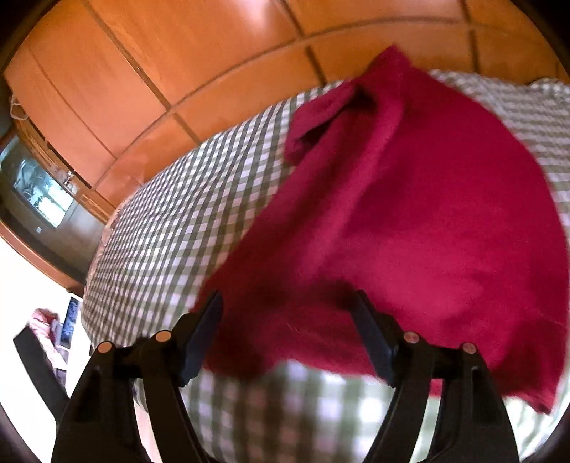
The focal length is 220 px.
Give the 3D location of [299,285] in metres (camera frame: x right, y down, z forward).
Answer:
(0.010, 0.028, 0.127)

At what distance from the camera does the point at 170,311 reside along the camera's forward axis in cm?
21.1

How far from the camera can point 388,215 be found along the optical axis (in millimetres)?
136

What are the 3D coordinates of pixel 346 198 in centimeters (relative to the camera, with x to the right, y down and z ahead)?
(4.3, -2.7, 14.0)

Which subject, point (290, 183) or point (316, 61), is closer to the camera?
point (290, 183)

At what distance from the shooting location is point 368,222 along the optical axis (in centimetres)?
13.9

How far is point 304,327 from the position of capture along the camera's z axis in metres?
0.119

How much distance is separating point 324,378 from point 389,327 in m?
0.074

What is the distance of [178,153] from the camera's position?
0.582 metres

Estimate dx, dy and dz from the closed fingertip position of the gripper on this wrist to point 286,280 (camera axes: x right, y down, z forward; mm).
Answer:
(1, -12, -1)

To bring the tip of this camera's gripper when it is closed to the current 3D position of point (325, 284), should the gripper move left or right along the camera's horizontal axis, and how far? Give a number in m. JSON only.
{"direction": "right", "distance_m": 0.024}

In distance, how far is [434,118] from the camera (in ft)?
0.511

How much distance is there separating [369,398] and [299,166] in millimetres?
193

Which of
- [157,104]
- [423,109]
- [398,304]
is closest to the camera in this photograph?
[398,304]

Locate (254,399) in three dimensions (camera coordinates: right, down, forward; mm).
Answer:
(-21, 119, 129)

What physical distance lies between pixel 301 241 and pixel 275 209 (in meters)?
0.049

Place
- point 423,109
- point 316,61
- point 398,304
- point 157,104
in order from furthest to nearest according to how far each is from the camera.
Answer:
point 157,104
point 316,61
point 423,109
point 398,304

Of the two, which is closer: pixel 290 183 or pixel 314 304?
pixel 314 304

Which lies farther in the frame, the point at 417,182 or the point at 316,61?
the point at 316,61

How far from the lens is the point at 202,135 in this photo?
0.529 metres

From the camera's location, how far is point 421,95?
0.594 ft

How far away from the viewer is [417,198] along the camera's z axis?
0.133 metres

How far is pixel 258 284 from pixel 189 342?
6.8 cm

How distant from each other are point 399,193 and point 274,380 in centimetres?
16.3

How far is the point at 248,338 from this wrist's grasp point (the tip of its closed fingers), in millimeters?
39

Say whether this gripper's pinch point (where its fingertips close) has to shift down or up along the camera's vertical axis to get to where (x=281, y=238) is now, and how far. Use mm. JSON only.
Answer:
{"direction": "up", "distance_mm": 37}

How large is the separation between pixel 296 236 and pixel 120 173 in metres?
0.852
